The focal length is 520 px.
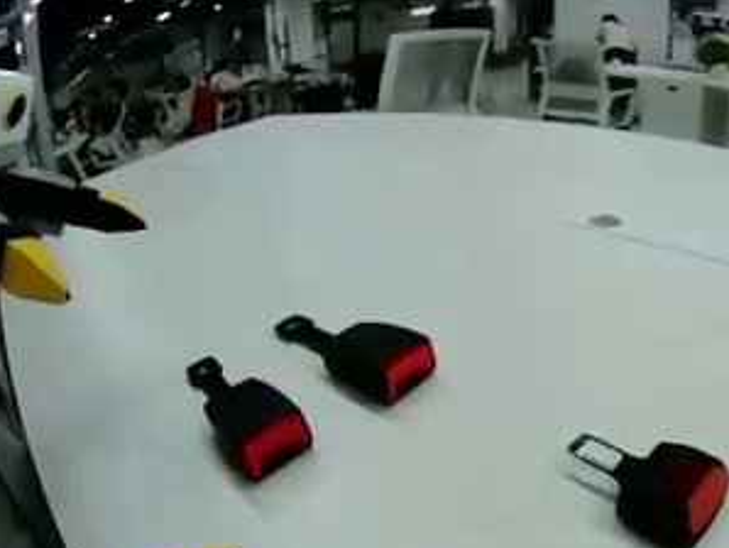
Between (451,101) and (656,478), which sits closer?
(656,478)

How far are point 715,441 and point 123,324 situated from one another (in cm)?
58.7

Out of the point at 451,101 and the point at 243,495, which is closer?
the point at 243,495

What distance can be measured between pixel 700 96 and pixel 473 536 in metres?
3.059

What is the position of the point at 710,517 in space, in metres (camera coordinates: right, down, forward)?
(0.169, 0.123, 0.196)

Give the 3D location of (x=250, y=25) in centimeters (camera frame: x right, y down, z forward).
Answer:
(-164.2, -317.1, 608.2)

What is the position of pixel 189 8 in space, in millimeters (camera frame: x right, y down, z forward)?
(-2456, -3382, 5814)

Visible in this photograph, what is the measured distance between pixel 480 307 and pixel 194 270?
1.288 feet

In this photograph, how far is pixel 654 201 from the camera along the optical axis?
69.7cm

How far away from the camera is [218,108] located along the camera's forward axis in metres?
4.803

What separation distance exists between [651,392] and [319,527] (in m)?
0.244

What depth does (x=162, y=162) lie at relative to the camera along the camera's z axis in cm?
161.9

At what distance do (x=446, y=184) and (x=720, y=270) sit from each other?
47.9cm

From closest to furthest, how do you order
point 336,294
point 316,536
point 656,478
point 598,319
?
point 656,478
point 316,536
point 598,319
point 336,294

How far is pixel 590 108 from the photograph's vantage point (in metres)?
2.744

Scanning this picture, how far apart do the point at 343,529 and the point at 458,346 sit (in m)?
0.194

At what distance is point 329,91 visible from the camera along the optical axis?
4.877m

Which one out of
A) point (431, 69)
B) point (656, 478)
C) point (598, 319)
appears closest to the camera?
point (656, 478)

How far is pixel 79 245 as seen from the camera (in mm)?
929

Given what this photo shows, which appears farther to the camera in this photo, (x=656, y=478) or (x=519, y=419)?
(x=519, y=419)

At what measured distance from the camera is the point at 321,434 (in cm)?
33.7

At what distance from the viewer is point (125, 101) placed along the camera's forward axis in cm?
522.0

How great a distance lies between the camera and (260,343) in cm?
46.4
